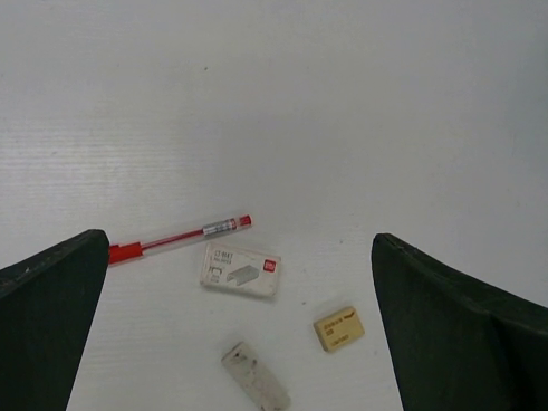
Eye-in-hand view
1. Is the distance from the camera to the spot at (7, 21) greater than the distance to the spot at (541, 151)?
No
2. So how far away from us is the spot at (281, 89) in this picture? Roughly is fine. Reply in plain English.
The range from the camera to the spot at (281, 89) is 37 centimeters.
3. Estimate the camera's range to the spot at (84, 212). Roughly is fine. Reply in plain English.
As far as I can tell, the spot at (84, 212) is 31 centimeters from the camera.
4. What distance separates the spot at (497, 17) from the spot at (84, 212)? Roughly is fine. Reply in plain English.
Measured point to point, the spot at (497, 17) and the spot at (84, 212) are 45 centimeters apart.
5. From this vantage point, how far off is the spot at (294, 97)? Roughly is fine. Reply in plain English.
From the viewpoint of this photo, the spot at (294, 97) is 37 centimeters away.
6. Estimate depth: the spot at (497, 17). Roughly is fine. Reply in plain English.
The z-distance from the camera to the spot at (497, 17) is 46 centimeters.
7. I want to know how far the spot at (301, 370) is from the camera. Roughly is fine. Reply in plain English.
The photo places the spot at (301, 370) at a depth of 32 centimeters.
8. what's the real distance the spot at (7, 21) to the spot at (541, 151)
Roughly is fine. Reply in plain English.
The distance from the spot at (7, 21) to the spot at (541, 151) is 49 centimeters.
